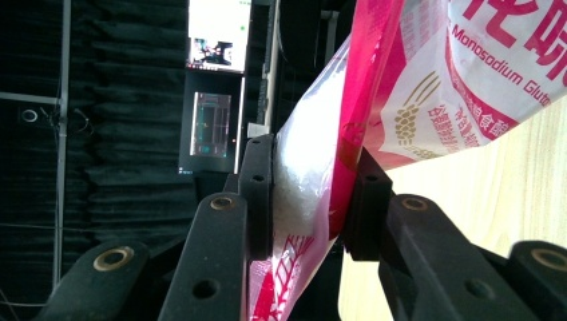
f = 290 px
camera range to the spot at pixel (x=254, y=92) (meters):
1.81
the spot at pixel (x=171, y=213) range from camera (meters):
1.97
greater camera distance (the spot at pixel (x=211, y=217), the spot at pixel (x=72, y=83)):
spot at pixel (x=72, y=83)
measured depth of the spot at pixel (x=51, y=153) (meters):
1.90
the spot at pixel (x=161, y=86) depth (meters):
1.92
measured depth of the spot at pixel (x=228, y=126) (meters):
1.74
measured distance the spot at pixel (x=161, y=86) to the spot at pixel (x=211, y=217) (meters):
2.07
